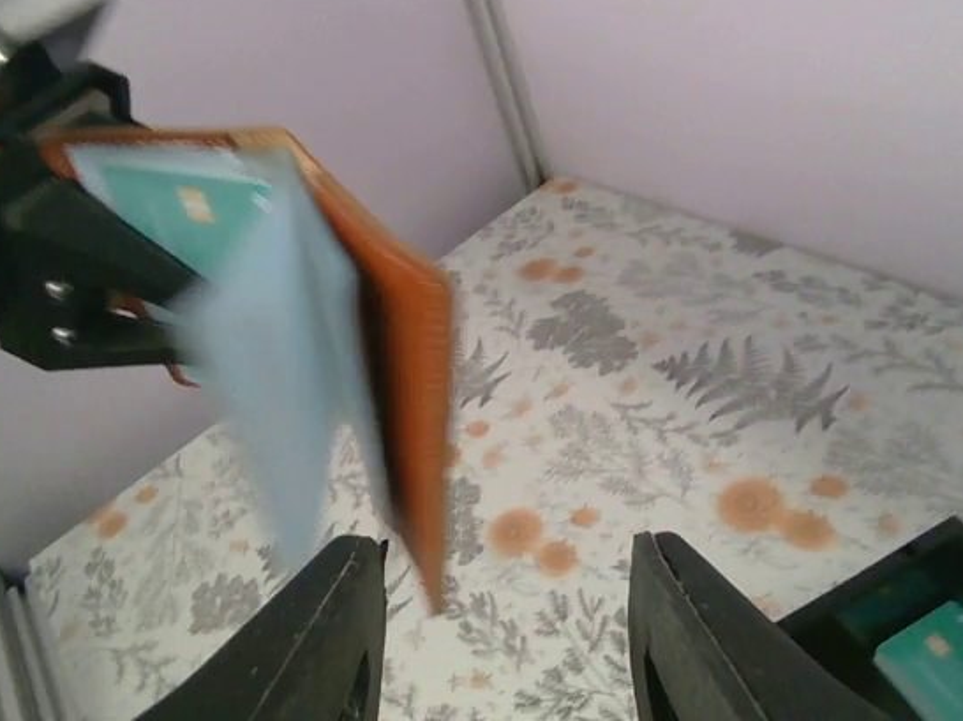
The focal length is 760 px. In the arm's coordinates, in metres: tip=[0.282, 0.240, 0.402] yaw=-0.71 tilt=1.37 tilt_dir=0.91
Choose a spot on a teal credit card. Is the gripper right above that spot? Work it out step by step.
Teal credit card: at (962, 677)
Spot straight below the gripper: below the picture
Gap right in the picture: about 0.147 m
Gap up in the picture: about 0.147 m
Picture right, in the arm's axes = (cos(yaw), sin(yaw)) = (cos(-0.71), sin(-0.71)) = (0.758, -0.652)
Picture up, in the arm's axes = (-sin(yaw), cos(yaw)) = (0.652, 0.758)
Move = gap right * picture right + gap up * picture up = 0.147 * (0.758, -0.652) + 0.147 * (0.652, 0.758) = (0.207, 0.016) m
Target = tip + move = (0.282, 0.240) + (0.207, 0.016) = (0.489, 0.256) m
Length of the move = sqrt(0.207^2 + 0.016^2) = 0.208 m
Lined up (within 0.02 m)? 0.208 >= 0.02, so no
